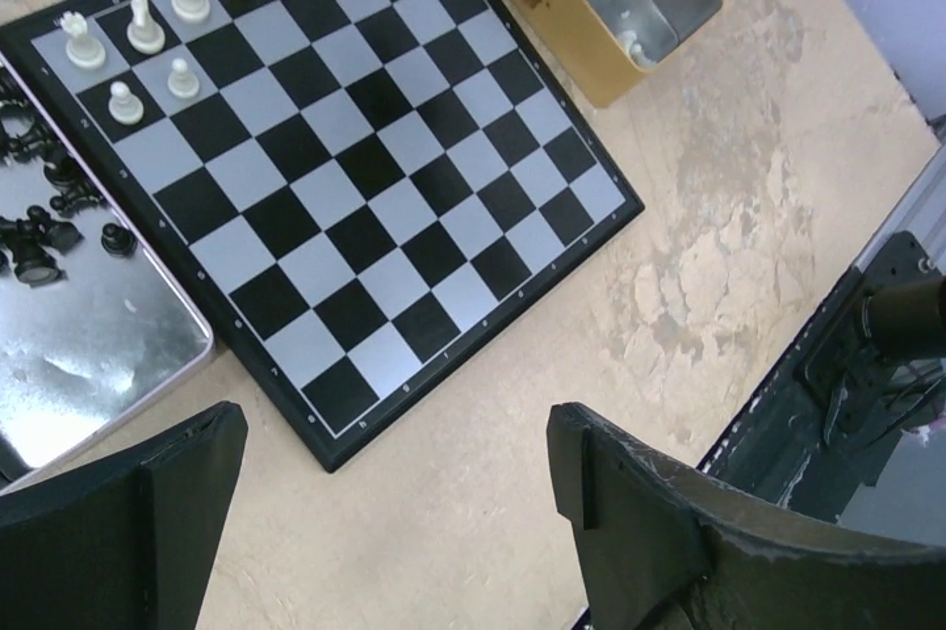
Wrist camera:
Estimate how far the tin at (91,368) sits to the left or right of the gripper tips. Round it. left 6 inches
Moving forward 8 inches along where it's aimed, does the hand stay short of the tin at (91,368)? no
